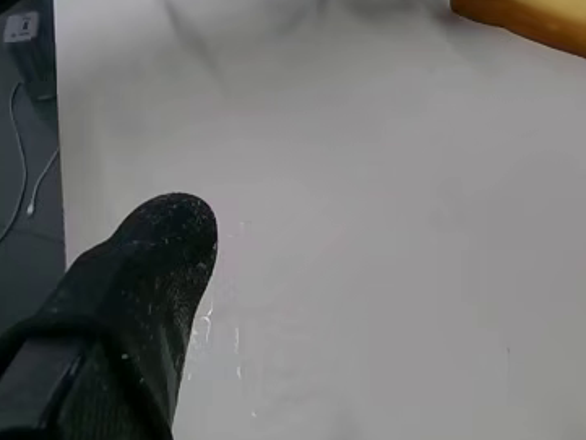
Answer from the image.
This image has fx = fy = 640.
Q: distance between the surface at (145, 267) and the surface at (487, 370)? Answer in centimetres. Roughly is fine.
~20cm
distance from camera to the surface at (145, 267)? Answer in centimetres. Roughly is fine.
~8cm
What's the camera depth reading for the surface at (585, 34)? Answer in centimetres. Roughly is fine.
~35cm
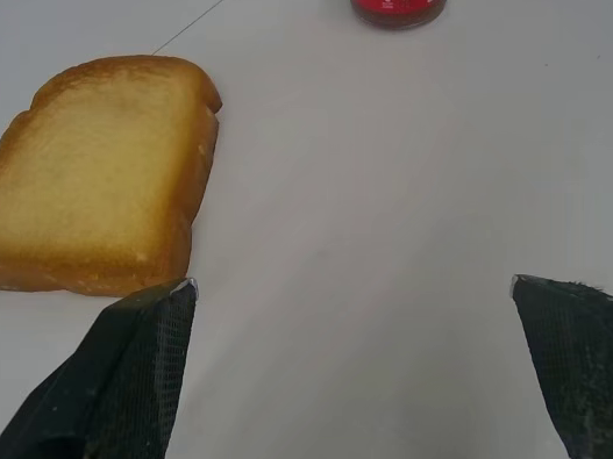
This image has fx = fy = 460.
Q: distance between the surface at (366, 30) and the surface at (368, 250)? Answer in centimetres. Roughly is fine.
~15cm
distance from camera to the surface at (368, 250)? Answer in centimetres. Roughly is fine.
~19cm
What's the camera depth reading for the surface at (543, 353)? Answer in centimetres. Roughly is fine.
~9cm
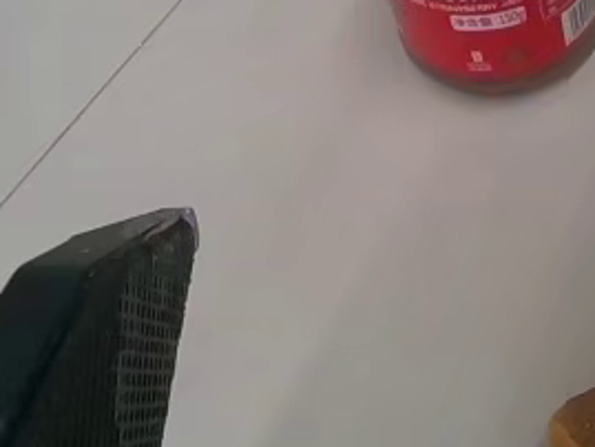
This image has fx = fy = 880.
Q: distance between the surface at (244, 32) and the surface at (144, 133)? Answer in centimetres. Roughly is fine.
~4cm
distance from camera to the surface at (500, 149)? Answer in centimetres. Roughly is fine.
~22cm
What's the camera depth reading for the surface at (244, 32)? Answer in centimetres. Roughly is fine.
~27cm
